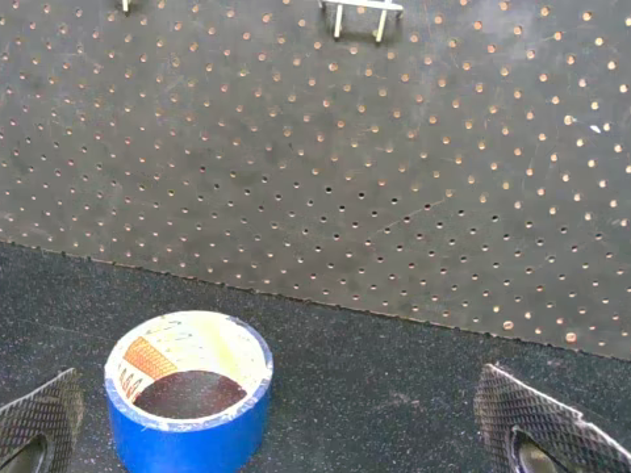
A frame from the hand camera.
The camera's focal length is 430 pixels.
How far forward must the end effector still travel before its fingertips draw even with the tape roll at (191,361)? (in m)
About 0.137 meters, forward only.
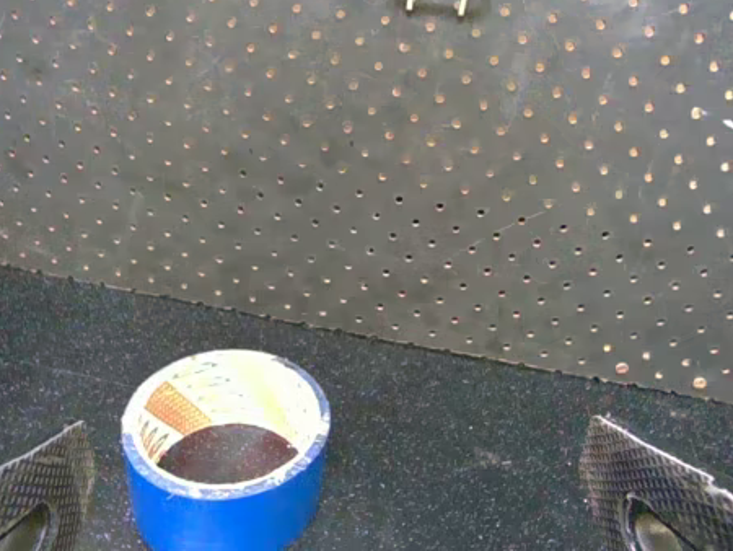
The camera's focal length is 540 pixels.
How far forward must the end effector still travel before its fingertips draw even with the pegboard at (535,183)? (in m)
About 0.233 meters, forward only.
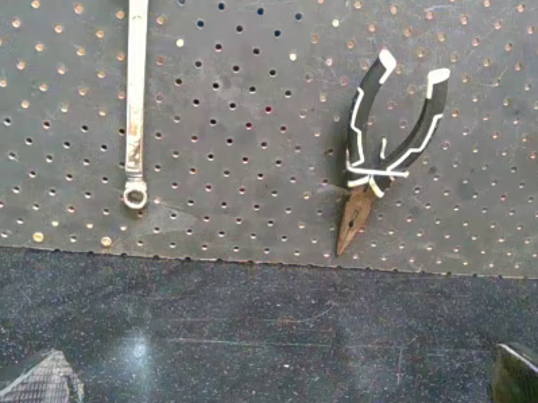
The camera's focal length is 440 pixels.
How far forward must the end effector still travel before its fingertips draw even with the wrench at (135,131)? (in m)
About 0.225 meters, forward only.
